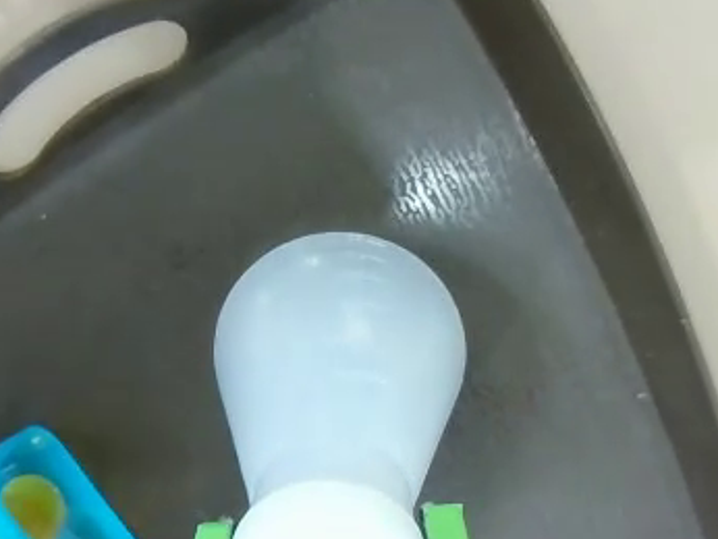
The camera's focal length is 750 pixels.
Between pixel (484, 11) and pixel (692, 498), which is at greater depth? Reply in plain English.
The more distant is pixel (692, 498).
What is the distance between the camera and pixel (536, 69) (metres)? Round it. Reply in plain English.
Looks like 0.24 m.
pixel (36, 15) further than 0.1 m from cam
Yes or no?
Yes.
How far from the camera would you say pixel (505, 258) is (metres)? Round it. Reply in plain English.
About 0.27 m from the camera.
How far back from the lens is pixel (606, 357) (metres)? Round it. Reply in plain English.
I'd say 0.28 m.
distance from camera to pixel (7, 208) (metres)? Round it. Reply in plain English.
Close to 0.25 m.
